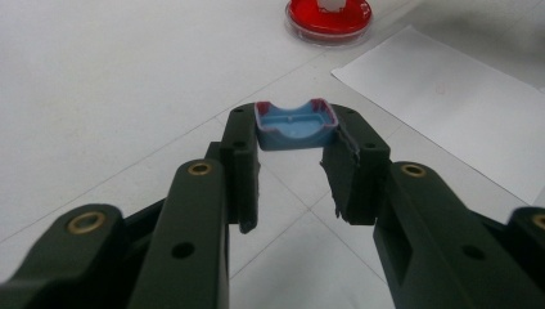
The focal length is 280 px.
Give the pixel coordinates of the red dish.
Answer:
[329, 16]

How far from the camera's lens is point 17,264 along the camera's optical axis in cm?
13.7

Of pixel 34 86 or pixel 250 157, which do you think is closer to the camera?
pixel 250 157

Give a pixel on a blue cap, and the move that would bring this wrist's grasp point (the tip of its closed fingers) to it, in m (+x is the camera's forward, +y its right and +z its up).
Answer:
[296, 126], offset (-0.002, 0.004, 0.006)

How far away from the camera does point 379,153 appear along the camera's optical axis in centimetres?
8.4

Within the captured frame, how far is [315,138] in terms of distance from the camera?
0.335 feet

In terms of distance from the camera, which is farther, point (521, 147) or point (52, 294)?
point (521, 147)

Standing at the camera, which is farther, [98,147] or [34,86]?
[34,86]

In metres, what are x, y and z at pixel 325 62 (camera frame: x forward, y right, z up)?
(0.233, 0.044, 0.077)

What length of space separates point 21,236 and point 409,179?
188mm

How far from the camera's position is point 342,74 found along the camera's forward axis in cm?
22.5

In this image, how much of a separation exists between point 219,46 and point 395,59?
15.2 centimetres

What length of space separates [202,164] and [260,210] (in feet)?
0.274

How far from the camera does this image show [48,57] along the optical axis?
232 mm

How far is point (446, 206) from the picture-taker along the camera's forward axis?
0.066 m

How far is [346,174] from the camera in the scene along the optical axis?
3.60 inches

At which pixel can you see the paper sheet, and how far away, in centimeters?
(444, 102), 20.8 centimeters

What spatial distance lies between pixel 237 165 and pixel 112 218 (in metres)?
0.035

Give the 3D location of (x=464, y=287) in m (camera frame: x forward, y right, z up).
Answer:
(0.047, 0.033, -0.022)

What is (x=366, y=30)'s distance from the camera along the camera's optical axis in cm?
26.1
